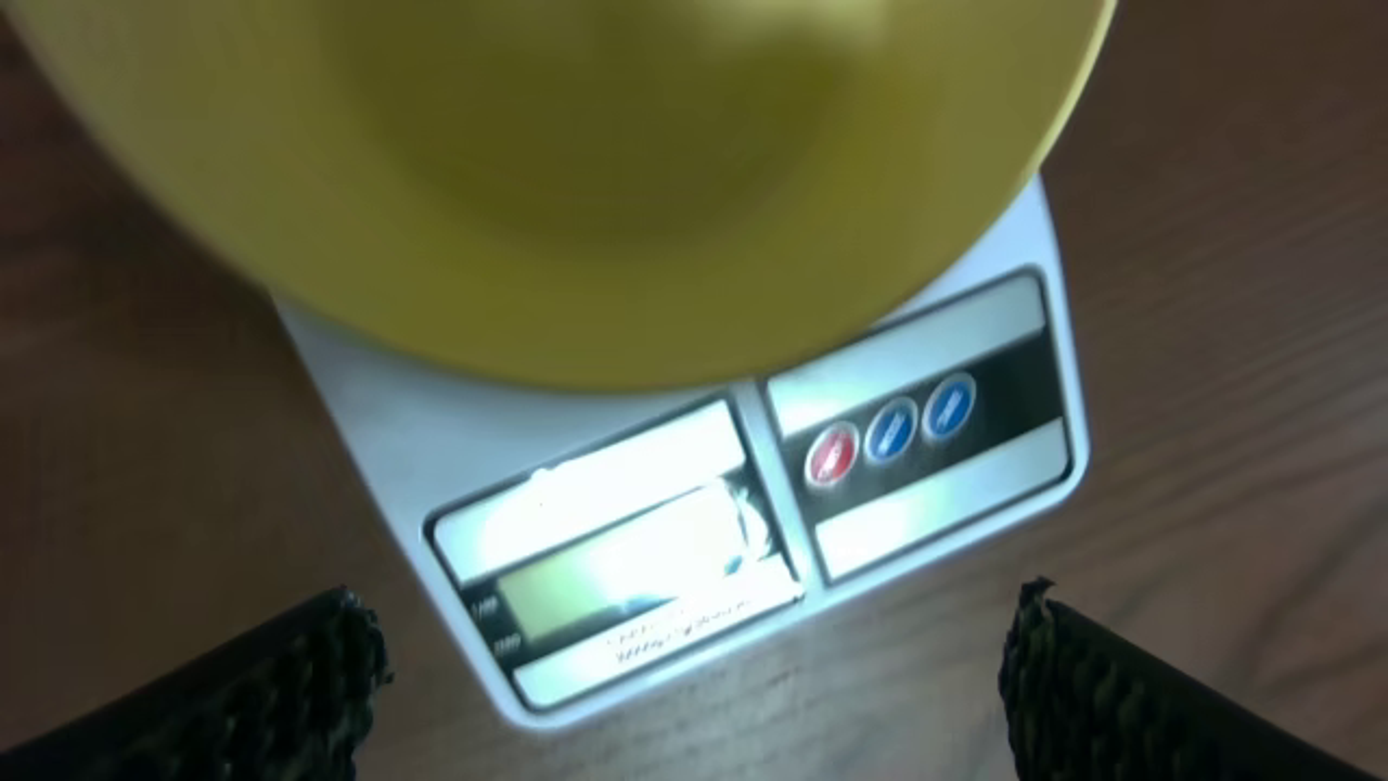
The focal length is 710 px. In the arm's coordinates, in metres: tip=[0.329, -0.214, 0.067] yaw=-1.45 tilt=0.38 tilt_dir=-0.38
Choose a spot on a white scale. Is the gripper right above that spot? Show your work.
White scale: pixel (630, 530)
Going straight down, the gripper lands at: (646, 519)
Offset right in the picture ≈ -0.003 m
Offset up in the picture ≈ -0.002 m
Picture right, in the arm's axes = (cos(yaw), sin(yaw)) = (cos(-1.45), sin(-1.45)) = (0.121, -0.993)
Picture up, in the arm's axes = (-sin(yaw), cos(yaw)) = (0.993, 0.121)
Move = offset right · picture right + offset up · picture up = -0.003 · (0.121, -0.993) + (-0.002) · (0.993, 0.121) = (-0.002, 0.003) m
New position = tip + move = (0.329, -0.214) + (-0.002, 0.003) = (0.327, -0.211) m
Length of the move = √((-0.002)² + 0.003²) = 0.004 m
Lined up (within 0.02 m)? 0.004 < 0.02, so yes
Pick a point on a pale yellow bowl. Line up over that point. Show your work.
Pale yellow bowl: pixel (603, 194)
Going straight down, the gripper lands at: (646, 519)
Offset right in the picture ≈ -0.009 m
Offset up in the picture ≈ 0.064 m
Picture right, in the arm's axes = (cos(yaw), sin(yaw)) = (cos(-1.45), sin(-1.45)) = (0.121, -0.993)
Picture up, in the arm's axes = (-sin(yaw), cos(yaw)) = (0.993, 0.121)
Move = offset right · picture right + offset up · picture up = -0.009 · (0.121, -0.993) + 0.064 · (0.993, 0.121) = (0.062, 0.017) m
New position = tip + move = (0.329, -0.214) + (0.062, 0.017) = (0.391, -0.197) m
Length of the move = √(0.062² + 0.017²) = 0.064 m
Lined up before the move (within 0.02 m)? 0.064 ≥ 0.02, so no
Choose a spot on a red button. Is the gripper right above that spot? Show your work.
Red button: pixel (831, 456)
Going straight down, the gripper lands at: (646, 519)
Offset right in the picture ≈ 0.041 m
Offset up in the picture ≈ 0.012 m
Picture right, in the arm's axes = (cos(yaw), sin(yaw)) = (cos(-1.45), sin(-1.45)) = (0.121, -0.993)
Picture up, in the arm's axes = (-sin(yaw), cos(yaw)) = (0.993, 0.121)
Move = offset right · picture right + offset up · picture up = 0.041 · (0.121, -0.993) + 0.012 · (0.993, 0.121) = (0.017, -0.039) m
New position = tip + move = (0.329, -0.214) + (0.017, -0.039) = (0.346, -0.253) m
Length of the move = √(0.017² + (-0.039)²) = 0.043 m
Lined up (within 0.02 m)? 0.043 ≥ 0.02, so no
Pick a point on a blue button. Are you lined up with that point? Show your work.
Blue button: pixel (946, 413)
Going straight down, the gripper lands at: (646, 519)
Offset right in the picture ≈ 0.068 m
Offset up in the picture ≈ 0.021 m
Picture right, in the arm's axes = (cos(yaw), sin(yaw)) = (cos(-1.45), sin(-1.45)) = (0.121, -0.993)
Picture up, in the arm's axes = (-sin(yaw), cos(yaw)) = (0.993, 0.121)
Move = offset right · picture right + offset up · picture up = 0.068 · (0.121, -0.993) + 0.021 · (0.993, 0.121) = (0.029, -0.065) m
New position = tip + move = (0.329, -0.214) + (0.029, -0.065) = (0.358, -0.279) m
Length of the move = √(0.029² + (-0.065)²) = 0.071 m
Lined up (within 0.02 m)? 0.071 ≥ 0.02, so no
